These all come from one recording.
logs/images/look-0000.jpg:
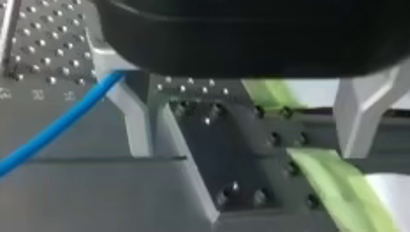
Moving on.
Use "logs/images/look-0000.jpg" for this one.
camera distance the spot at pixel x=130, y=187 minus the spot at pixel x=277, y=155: -7.9 cm
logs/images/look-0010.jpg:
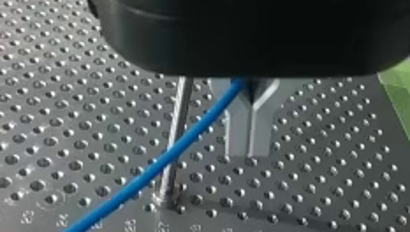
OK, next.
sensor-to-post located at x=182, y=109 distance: 29.3 cm
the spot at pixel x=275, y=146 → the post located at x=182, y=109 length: 13.1 cm
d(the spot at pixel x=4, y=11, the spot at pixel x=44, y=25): 4.1 cm
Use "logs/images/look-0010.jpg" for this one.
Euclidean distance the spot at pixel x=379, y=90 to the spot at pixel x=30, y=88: 29.7 cm
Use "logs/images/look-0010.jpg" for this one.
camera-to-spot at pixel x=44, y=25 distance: 47.0 cm
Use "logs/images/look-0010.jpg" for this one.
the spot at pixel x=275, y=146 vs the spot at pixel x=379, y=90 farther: The spot at pixel x=379, y=90
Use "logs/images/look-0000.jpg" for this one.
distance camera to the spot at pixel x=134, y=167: 33.1 cm
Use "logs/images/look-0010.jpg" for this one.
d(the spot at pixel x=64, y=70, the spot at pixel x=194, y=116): 11.1 cm
